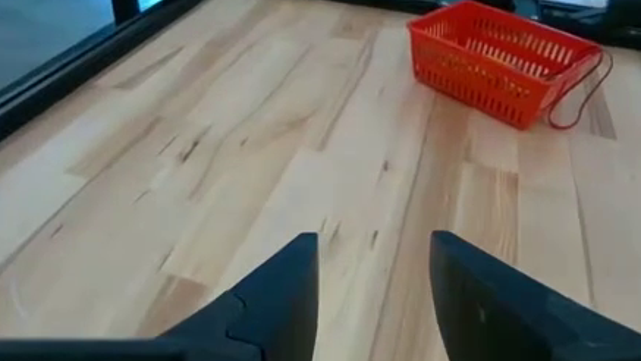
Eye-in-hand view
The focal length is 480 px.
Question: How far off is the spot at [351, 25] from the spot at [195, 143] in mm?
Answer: Somewhere around 284 mm.

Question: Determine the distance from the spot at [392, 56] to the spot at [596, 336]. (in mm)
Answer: Just about 489 mm.

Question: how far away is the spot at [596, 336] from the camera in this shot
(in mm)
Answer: Close to 60 mm.

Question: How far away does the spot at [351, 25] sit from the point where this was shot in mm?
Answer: 580 mm, roughly.

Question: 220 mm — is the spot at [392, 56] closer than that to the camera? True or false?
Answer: False

